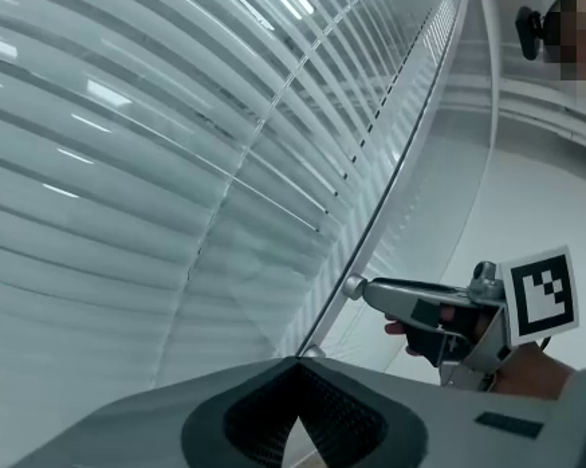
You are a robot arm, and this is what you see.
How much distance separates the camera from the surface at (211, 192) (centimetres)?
roughly 13.7 cm
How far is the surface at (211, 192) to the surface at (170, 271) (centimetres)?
roughly 6.4 cm
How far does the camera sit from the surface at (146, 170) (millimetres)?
roughly 107 mm
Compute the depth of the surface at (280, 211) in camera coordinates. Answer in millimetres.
roughly 179 mm
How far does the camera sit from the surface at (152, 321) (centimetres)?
roughly 13.1 cm
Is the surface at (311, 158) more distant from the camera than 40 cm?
nope
